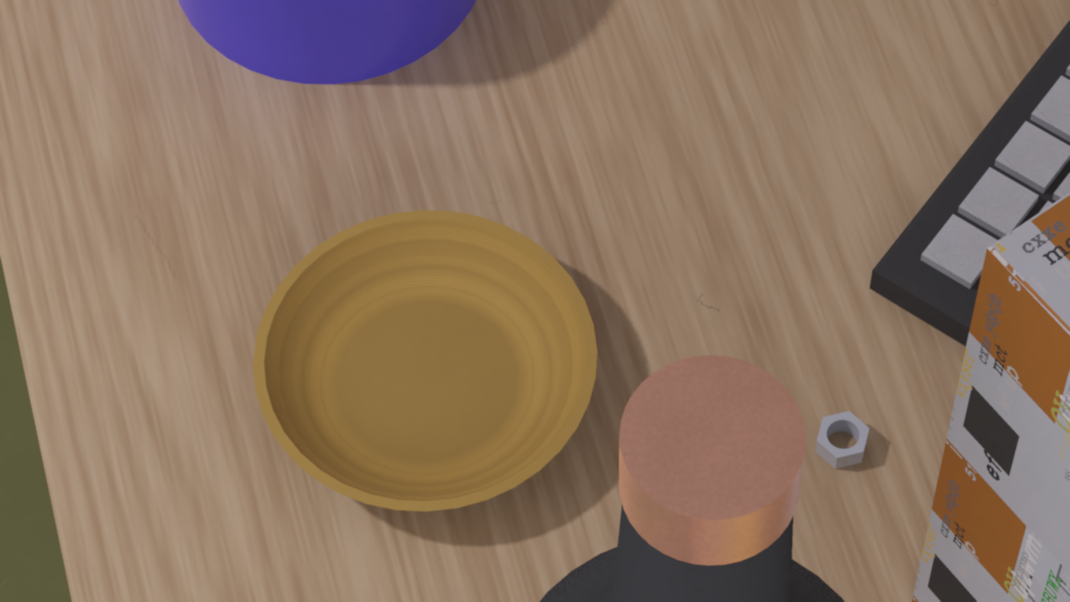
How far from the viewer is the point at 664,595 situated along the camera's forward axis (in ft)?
1.690

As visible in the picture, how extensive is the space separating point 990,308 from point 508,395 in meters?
0.210

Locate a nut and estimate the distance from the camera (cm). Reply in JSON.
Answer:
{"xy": [845, 425], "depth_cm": 82.8}

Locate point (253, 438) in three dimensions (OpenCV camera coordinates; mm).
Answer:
(-77, 38, 833)

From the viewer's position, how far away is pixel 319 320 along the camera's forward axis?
2.764 ft

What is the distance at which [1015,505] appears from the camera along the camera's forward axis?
0.701 metres

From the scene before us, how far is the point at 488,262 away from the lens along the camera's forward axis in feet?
2.783

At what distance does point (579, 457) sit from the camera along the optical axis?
82.8cm

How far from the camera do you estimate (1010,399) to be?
67.2cm

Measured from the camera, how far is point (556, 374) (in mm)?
832

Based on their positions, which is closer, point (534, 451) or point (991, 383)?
point (991, 383)

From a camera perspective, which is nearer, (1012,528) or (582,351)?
(1012,528)

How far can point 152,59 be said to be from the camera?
0.897 metres

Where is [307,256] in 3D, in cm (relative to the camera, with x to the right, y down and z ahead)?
(-6.3, -1.2, 84.2)

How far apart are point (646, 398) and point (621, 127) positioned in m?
0.391

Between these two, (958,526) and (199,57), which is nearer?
(958,526)

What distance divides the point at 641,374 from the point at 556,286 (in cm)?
3.4

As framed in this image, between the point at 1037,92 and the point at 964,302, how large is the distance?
0.074 metres
